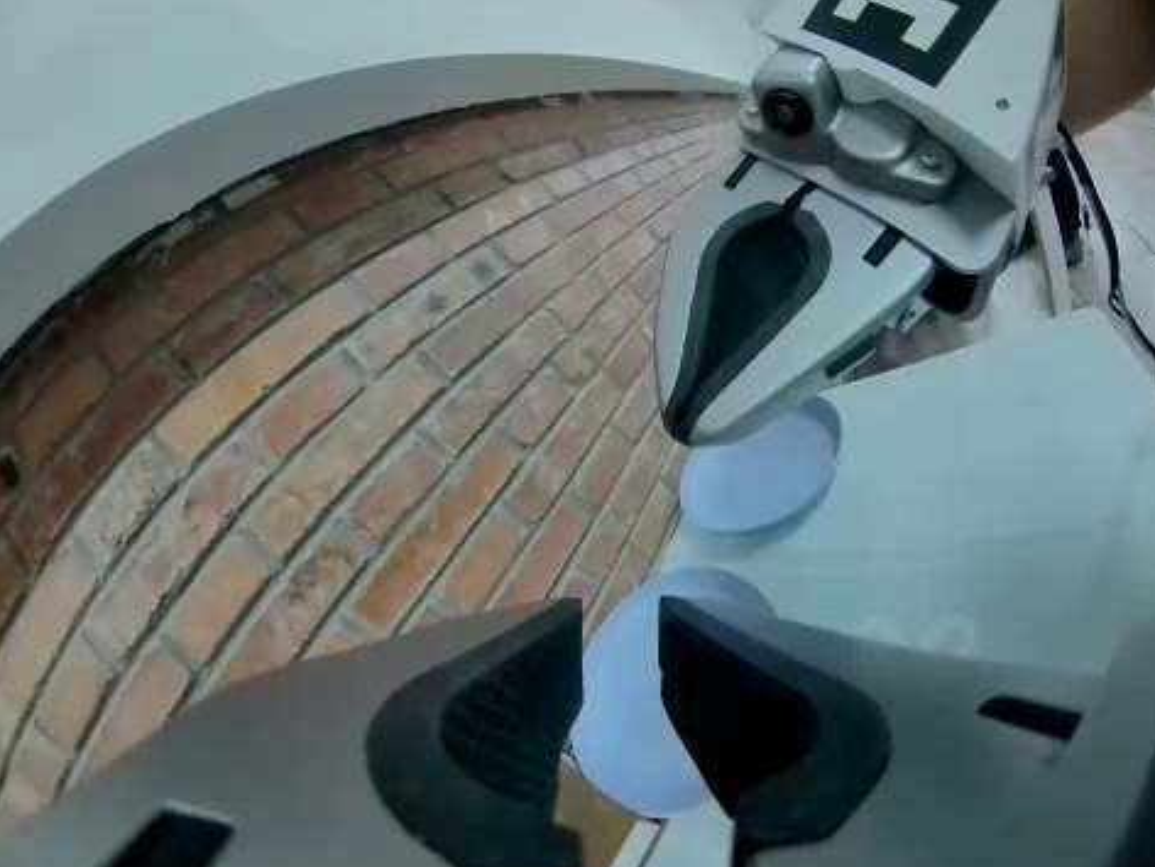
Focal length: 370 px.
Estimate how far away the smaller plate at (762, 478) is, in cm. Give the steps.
Actual size ≈ 24.0 cm
Edge pixels: (684, 512), (839, 444)
Size in pixels = √((839 - 684)² + (512 - 444)²) = 169 px
Distance = focal length · actual size / size in pixels = 370 · 24.0 / 169 = 52.5 cm
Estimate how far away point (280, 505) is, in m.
0.269
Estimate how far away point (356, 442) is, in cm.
32.8
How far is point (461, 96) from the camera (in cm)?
42.4
